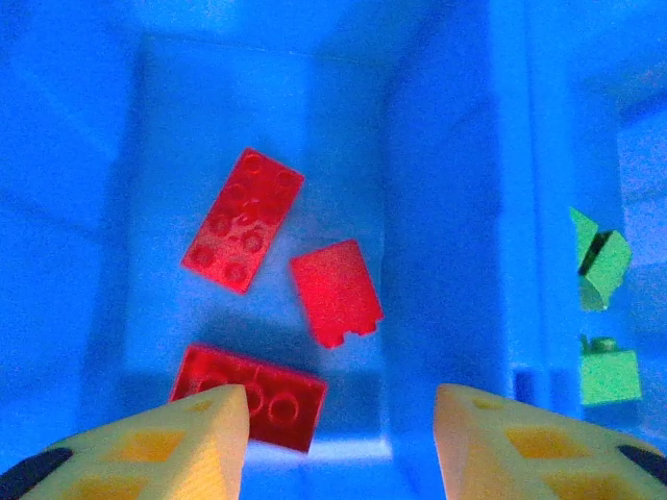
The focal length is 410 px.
### If only the right half of the picture were kept, would the green lego at pixel (610, 369) be cropped out?
no

### Would pulling the green lego at pixel (610, 369) to the left bring it closer to the centre of the photo?
yes

